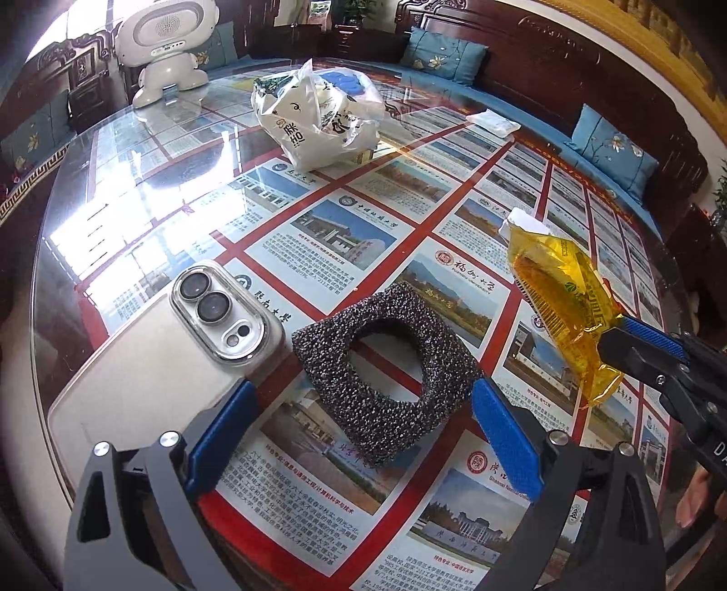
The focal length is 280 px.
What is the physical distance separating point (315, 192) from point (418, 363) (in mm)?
152

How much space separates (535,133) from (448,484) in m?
0.77

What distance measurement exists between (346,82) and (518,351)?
0.40 m

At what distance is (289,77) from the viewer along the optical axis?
0.21 m

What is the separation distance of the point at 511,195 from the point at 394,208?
0.517 ft

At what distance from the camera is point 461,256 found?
0.19m

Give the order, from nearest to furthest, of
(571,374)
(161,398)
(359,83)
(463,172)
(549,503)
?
1. (549,503)
2. (161,398)
3. (571,374)
4. (463,172)
5. (359,83)

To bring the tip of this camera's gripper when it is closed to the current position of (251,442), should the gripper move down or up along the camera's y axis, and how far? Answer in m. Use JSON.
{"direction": "down", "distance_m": 0.027}

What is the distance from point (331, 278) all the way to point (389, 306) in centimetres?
4.6

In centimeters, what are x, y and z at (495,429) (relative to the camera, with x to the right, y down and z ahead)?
(4.8, 4.6, 8.6)

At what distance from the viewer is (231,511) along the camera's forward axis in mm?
86

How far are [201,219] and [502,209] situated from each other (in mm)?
267

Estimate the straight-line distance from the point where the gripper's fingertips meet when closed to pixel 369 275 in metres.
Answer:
0.06

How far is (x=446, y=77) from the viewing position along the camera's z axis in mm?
1168

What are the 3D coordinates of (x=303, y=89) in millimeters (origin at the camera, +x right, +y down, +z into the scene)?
(-58, -202, 203)

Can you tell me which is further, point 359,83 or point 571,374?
point 359,83

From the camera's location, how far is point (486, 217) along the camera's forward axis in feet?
0.74

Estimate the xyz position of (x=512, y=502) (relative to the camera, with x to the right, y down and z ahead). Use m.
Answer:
(0.076, 0.102, 0.101)

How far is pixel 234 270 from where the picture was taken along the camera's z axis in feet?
0.51

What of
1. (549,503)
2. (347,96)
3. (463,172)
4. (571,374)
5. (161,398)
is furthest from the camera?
(463,172)

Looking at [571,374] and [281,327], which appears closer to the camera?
[281,327]

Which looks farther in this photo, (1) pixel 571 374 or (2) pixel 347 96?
(2) pixel 347 96

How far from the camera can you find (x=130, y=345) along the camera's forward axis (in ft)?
0.34

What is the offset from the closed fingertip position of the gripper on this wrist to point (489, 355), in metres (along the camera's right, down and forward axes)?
(0.072, -0.005, 0.018)

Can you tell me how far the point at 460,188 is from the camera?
9.72 inches

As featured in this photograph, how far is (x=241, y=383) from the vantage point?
0.10 m

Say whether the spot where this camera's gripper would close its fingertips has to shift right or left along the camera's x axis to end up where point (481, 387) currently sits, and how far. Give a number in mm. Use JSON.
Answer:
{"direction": "right", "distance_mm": 47}
